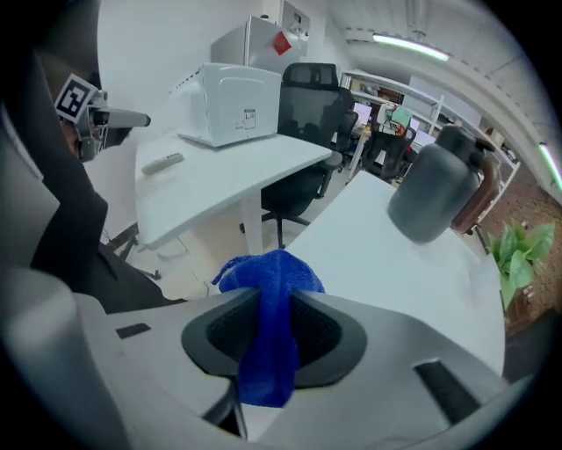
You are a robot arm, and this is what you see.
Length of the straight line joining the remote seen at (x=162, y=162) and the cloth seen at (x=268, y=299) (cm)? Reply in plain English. The cloth seen at (x=268, y=299) lies at a distance from the remote seen at (x=162, y=162) of about 43.6 cm.
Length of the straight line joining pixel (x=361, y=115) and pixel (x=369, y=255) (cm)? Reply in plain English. Pixel (x=369, y=255) lies at a distance from pixel (x=361, y=115) of about 281.4 cm.
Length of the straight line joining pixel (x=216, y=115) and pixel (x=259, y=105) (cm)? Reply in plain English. Pixel (x=259, y=105) lies at a distance from pixel (x=216, y=115) of about 16.3 cm.
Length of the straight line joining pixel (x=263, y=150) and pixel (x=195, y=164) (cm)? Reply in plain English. Pixel (x=195, y=164) lies at a distance from pixel (x=263, y=150) of about 20.6 cm.
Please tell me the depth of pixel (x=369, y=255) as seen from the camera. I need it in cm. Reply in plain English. From the lens, pixel (x=369, y=255) is about 17.4 cm away.
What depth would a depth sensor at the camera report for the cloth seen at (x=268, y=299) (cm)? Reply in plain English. The distance from the camera to the cloth seen at (x=268, y=299) is 9.6 cm.
